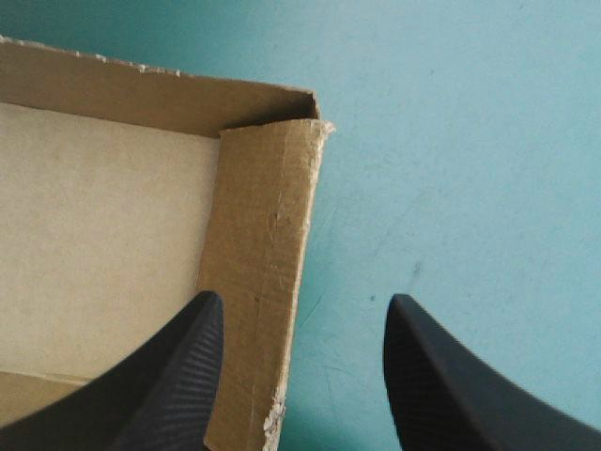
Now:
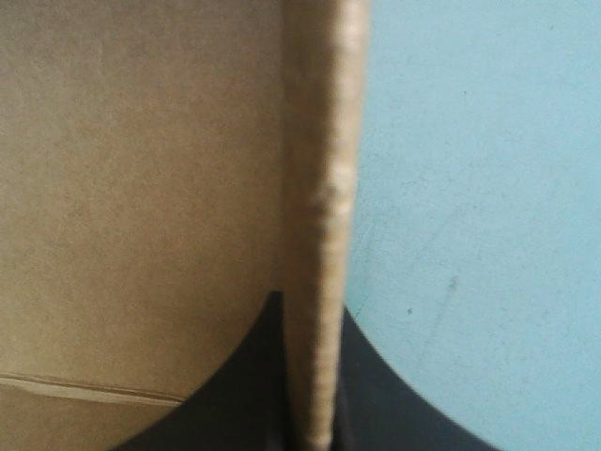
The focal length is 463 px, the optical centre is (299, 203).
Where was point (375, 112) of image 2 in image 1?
[338, 89]
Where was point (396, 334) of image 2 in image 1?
[359, 323]
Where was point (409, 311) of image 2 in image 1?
[372, 298]
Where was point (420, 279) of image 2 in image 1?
[383, 265]
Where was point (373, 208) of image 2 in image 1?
[335, 191]
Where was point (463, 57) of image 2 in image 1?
[430, 32]
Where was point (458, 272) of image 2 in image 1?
[422, 258]
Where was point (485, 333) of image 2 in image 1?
[448, 319]
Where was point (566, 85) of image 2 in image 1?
[535, 62]
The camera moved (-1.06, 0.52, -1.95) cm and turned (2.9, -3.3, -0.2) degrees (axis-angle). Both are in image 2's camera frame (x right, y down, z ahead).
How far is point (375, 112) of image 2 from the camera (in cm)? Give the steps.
In image 1: (338, 89)
Lens distortion: small
Corrected for the turn = (338, 89) rotated by (-2.9, 3.3, 0.2) degrees = (365, 113)
Disparity in x = 365 - 375 = -10 px
Pixels from centre = 365 - 299 = 66 px
Depth = (focal length * move right - pixels from centre * move ahead) / disparity = (463 * (-1.06) - 66 * (-1.95)) / (-10) = (-490.78 - (-128.7)) / (-10) = -362.08 / (-10) = 36.2 cm
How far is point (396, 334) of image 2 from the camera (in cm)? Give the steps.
In image 1: (359, 323)
Lens distortion: small
Corrected for the turn = (359, 323) rotated by (-2.9, 3.3, 0.2) degrees = (387, 350)
Disparity in y = 350 - 334 = 16 px
Pixels from centre = 350 - 203 = 147 px
Depth = (focal length * move down - pixels from centre * move ahead) / disparity = (463 * 0.52 - 147 * (-1.95)) / 16 = (240.76 - (-286.65)) / 16 = 527.41 / 16 = 33.0 cm
